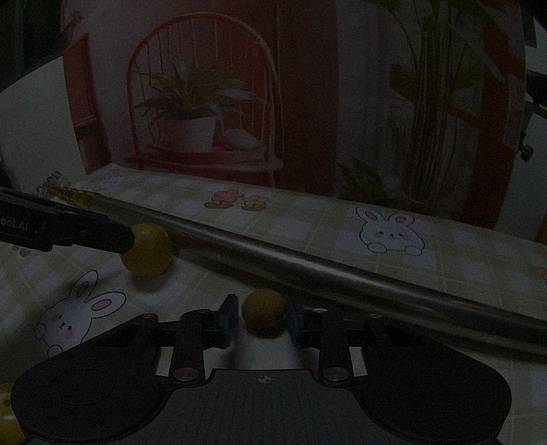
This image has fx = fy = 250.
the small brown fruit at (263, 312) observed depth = 15.4 cm
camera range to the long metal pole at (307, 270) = 18.3 cm
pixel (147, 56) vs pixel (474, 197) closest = pixel (474, 197)
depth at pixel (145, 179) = 41.5 cm
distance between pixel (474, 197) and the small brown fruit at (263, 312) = 53.4 cm
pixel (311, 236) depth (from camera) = 25.5 cm
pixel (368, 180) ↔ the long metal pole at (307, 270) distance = 39.0 cm
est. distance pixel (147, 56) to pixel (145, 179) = 36.1 cm
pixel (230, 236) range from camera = 21.7 cm
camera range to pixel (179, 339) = 7.6 cm
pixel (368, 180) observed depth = 49.1 cm
